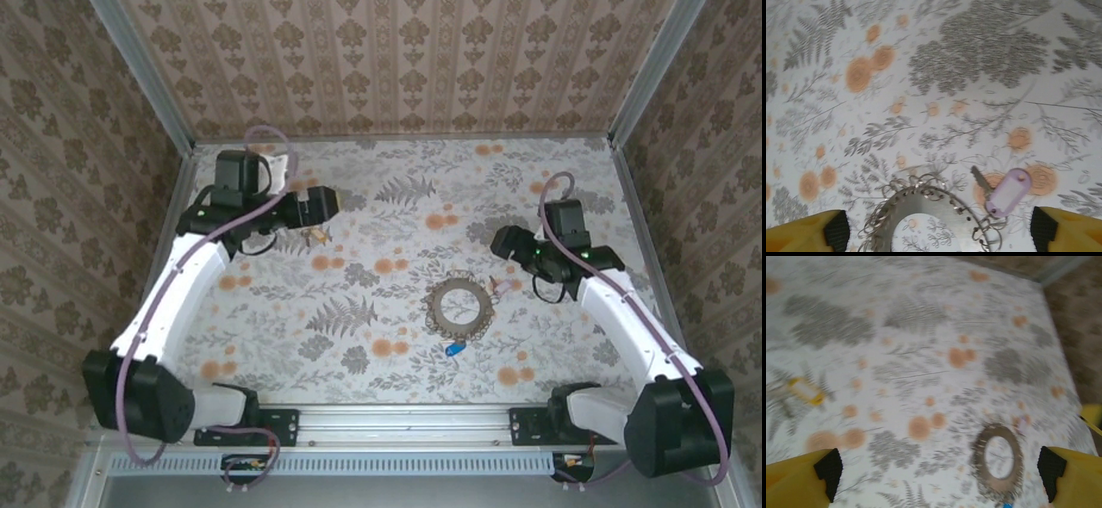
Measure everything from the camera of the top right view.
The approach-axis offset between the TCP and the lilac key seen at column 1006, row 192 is 9.8 cm.
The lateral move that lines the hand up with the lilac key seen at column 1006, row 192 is 6.3 cm right.
